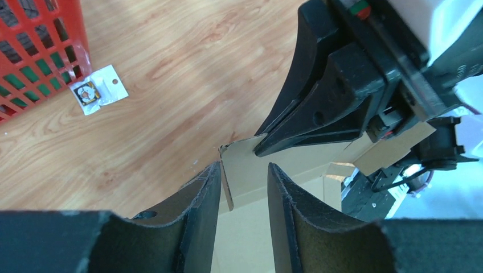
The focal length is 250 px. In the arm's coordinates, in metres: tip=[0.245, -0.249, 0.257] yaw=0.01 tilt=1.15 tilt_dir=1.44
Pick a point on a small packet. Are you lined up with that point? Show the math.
Small packet: pixel (99, 90)
Where the gripper would land if lowered vertically: (193, 185)
Error right in the image ~ -0.143 m
Error up in the image ~ 0.129 m
Image right, in the arm's axes = (cos(yaw), sin(yaw)) = (cos(0.01), sin(0.01)) = (1.000, 0.010)
Image up, in the arm's axes = (-sin(yaw), cos(yaw)) = (-0.010, 1.000)
Move = error right * image right + error up * image up = -0.143 * (1.000, 0.010) + 0.129 * (-0.010, 1.000) = (-0.144, 0.128) m
Goal = tip + move = (0.245, -0.249) + (-0.144, 0.128) = (0.101, -0.121) m
Distance to move = sqrt((-0.144)**2 + 0.128**2) = 0.193 m
Lined up (within 0.02 m)? 0.193 >= 0.02, so no
